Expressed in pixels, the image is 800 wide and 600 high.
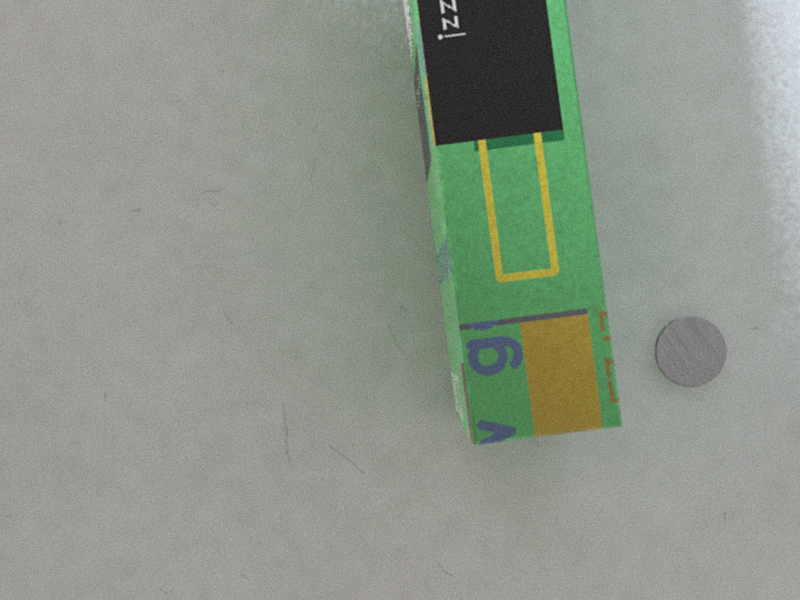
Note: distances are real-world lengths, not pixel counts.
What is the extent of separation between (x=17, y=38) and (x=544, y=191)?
0.190 m

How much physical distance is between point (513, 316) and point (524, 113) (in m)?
0.050

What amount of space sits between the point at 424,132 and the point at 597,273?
0.263 ft

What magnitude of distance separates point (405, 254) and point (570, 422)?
10.3 centimetres

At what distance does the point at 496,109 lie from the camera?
10.65 inches

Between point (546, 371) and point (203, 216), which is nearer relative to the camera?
point (546, 371)

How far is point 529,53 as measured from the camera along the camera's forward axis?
27.1cm

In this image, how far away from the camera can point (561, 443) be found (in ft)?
1.153

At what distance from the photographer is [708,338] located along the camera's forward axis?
1.149ft

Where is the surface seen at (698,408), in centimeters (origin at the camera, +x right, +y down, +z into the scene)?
(9.6, 3.5, 35.2)

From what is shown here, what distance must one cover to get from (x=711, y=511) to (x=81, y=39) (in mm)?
254

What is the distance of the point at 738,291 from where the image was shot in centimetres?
35.3

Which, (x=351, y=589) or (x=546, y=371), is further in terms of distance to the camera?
(x=351, y=589)

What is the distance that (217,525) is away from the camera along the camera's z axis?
0.351m

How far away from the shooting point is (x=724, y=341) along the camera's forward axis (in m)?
0.350

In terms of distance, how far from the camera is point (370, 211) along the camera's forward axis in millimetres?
353

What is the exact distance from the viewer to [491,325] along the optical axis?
26.9 cm

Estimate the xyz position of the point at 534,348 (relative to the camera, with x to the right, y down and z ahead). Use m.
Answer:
(0.033, 0.012, 0.269)

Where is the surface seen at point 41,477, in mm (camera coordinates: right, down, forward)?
(-115, 57, 351)

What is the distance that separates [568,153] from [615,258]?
0.295ft
